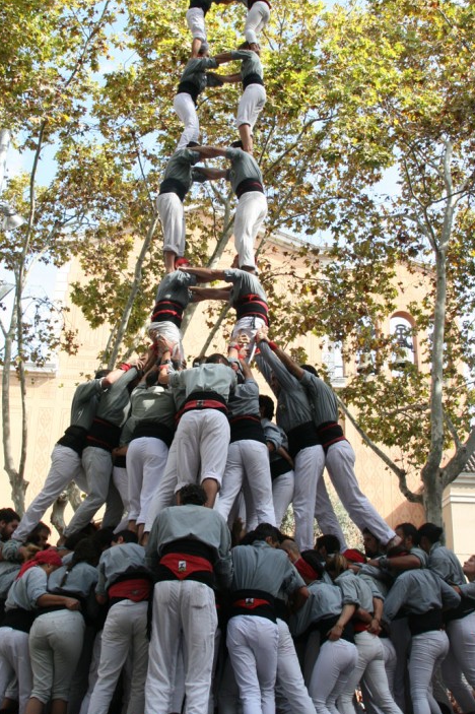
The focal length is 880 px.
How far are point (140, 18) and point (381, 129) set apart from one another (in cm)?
529

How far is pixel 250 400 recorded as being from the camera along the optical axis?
859cm

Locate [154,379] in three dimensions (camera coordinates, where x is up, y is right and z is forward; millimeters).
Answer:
(-240, -894, 9479)

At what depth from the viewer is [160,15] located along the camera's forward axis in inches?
665

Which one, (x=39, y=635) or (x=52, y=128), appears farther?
(x=52, y=128)

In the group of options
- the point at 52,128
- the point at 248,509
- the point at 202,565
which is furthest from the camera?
the point at 52,128

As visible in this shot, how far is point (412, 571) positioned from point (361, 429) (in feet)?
33.9

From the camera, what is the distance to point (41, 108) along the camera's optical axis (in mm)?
16269

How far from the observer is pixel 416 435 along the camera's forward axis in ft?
60.9

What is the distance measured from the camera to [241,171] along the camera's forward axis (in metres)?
10.7

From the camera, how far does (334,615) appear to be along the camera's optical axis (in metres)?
7.58

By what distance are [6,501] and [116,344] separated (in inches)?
542

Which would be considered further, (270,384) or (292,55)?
(292,55)

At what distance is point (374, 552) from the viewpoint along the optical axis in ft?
31.2

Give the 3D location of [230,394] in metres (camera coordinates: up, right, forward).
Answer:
(-0.36, -0.07, 8.57)

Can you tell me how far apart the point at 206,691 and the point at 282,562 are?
1164 millimetres

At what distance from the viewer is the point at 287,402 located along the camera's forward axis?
940 centimetres

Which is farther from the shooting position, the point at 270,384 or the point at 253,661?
the point at 270,384

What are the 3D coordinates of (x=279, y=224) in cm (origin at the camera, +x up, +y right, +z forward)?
(280, 89, 1863)

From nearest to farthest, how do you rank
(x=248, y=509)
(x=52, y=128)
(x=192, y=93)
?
(x=248, y=509)
(x=192, y=93)
(x=52, y=128)

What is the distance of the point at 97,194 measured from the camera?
18480 millimetres

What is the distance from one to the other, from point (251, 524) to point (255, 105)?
5583mm

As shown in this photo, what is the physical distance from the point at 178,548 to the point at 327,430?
3.07 m
